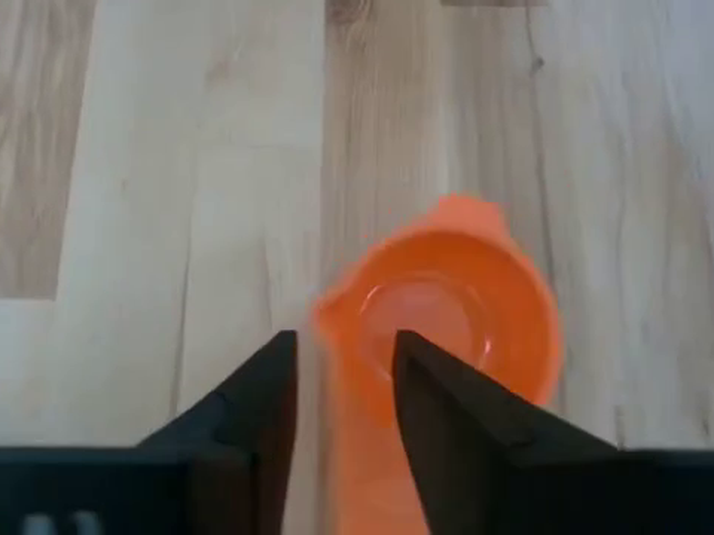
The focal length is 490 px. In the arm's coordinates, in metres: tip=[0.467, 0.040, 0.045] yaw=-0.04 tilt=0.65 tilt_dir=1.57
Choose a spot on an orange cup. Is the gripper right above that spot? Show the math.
Orange cup: pixel (446, 283)
Where the gripper would land: (338, 368)
Gap right in the image ~ 0.033 m
Gap up in the image ~ 0.024 m
Image right, in the arm's axes = (cos(yaw), sin(yaw)) = (cos(-0.04), sin(-0.04)) = (0.999, -0.040)
Image up, in the arm's axes = (-sin(yaw), cos(yaw)) = (0.040, 0.999)
Move = gap right * image right + gap up * image up = 0.033 * (0.999, -0.040) + 0.024 * (0.040, 0.999) = (0.034, 0.023) m
Goal = tip + move = (0.467, 0.040) + (0.034, 0.023) = (0.501, 0.063) m
Length of the move = sqrt(0.034**2 + 0.023**2) = 0.041 m
Lined up (within 0.02 m)? 0.041 >= 0.02, so no
